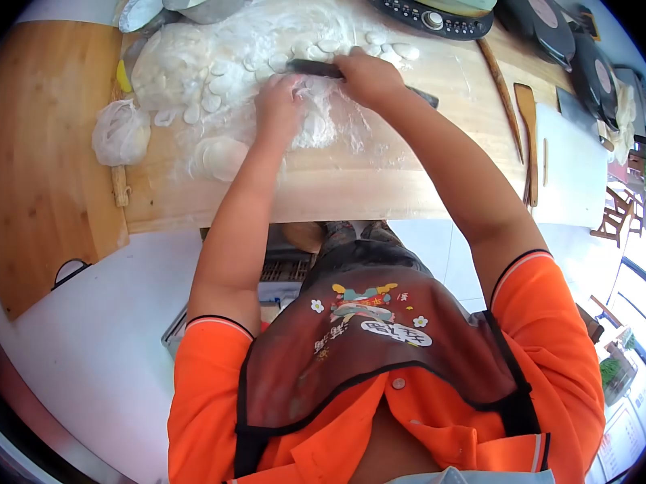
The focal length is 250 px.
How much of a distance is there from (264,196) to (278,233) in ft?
2.677

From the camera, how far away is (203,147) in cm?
41.6

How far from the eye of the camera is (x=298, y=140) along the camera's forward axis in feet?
1.358

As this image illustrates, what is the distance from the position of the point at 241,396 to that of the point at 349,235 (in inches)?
37.62

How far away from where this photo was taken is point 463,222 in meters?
0.267

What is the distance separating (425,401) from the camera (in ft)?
0.514

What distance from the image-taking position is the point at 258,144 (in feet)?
1.072

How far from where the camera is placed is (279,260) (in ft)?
4.060

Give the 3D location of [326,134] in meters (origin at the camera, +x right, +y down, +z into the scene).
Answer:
(0.008, -0.190, 0.410)

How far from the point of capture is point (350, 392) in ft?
0.507

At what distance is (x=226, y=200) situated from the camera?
311mm

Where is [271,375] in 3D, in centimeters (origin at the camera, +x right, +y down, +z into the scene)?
(-4.6, 11.9, 19.5)

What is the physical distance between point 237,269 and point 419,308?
0.218 m

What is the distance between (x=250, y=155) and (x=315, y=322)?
0.789 feet

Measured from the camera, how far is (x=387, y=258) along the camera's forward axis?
0.493 metres

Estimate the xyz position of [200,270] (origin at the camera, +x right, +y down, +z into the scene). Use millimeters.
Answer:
(-155, 34, 285)
